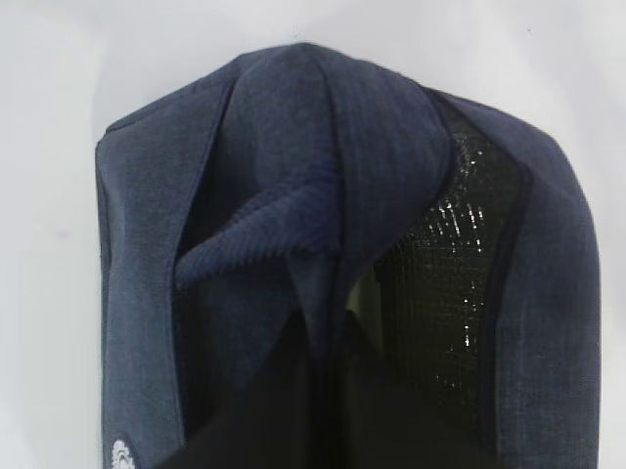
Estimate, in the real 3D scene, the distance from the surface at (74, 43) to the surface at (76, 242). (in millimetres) Roughly 117 millimetres
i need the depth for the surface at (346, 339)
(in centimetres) Roughly 9.9 centimetres
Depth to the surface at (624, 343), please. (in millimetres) Roughly 423 millimetres
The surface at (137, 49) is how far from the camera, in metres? Roughly 0.297 metres
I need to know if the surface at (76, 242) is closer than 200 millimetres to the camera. No
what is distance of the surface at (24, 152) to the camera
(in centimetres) Roughly 27.1 centimetres
